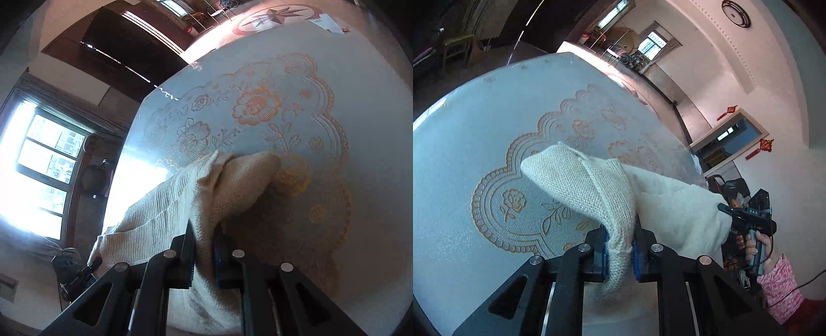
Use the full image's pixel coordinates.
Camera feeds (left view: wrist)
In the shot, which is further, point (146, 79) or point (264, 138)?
point (146, 79)

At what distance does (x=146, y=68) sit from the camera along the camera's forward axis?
2.46 metres

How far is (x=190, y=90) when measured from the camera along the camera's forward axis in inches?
15.20

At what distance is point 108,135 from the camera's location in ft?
7.05

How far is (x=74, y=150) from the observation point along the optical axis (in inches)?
74.11

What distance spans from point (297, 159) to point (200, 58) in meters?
0.51

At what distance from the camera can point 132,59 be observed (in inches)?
86.75

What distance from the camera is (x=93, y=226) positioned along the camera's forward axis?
6.482 feet

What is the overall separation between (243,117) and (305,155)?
0.397 ft

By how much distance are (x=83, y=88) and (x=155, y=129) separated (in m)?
2.68

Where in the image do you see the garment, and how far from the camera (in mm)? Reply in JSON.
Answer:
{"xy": [206, 248], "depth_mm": 91}

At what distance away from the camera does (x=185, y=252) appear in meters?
0.08

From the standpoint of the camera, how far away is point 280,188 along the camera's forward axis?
0.17 m

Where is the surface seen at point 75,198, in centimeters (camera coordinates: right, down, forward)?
(-192.1, 25.8, 182.1)

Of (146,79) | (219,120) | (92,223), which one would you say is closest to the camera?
(219,120)

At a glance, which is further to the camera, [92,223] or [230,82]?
[92,223]

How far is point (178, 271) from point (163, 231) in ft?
0.37

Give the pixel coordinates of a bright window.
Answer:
(43, 165)

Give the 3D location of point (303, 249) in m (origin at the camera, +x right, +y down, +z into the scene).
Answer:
(0.105, 0.071, 0.129)
